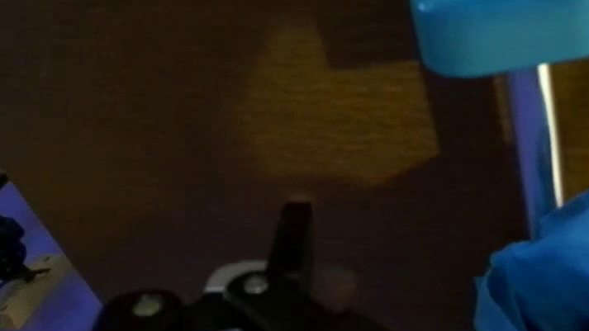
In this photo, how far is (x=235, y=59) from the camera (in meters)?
0.20

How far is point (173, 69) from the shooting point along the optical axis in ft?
0.69

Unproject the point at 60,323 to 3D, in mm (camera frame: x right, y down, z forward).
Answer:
(-254, 173, 701)

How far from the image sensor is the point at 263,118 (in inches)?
8.18

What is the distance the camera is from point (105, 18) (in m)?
0.21

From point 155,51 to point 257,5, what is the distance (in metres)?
0.05

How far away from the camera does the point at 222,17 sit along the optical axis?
185 millimetres

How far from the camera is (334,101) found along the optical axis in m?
0.19

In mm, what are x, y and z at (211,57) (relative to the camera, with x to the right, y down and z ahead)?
(-26, -35, 198)

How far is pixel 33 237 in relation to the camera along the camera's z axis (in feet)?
2.67

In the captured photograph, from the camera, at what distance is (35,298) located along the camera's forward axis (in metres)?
0.74

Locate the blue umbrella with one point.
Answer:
[535,135]

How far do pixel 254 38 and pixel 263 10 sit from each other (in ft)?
0.04
